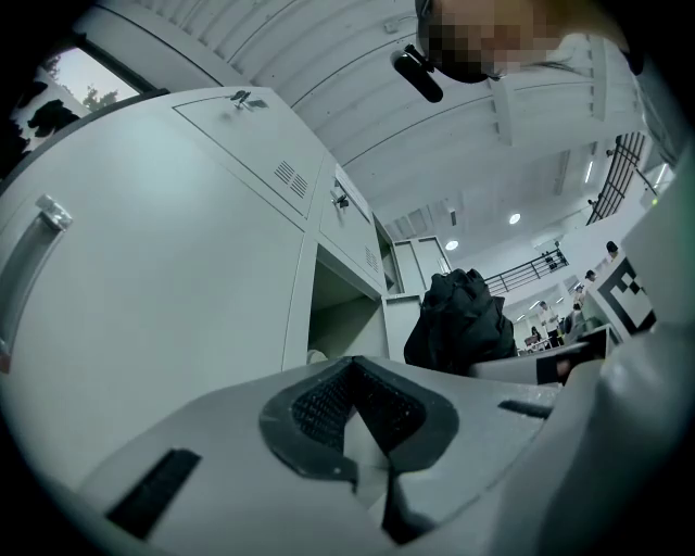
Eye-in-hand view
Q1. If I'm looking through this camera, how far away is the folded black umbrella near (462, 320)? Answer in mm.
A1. 131

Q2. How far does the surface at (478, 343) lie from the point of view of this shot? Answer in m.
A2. 0.117

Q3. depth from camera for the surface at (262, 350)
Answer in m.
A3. 0.129

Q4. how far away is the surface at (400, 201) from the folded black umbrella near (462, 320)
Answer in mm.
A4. 1749

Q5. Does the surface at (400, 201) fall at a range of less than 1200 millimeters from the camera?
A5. nope

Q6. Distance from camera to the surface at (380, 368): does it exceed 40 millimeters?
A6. yep

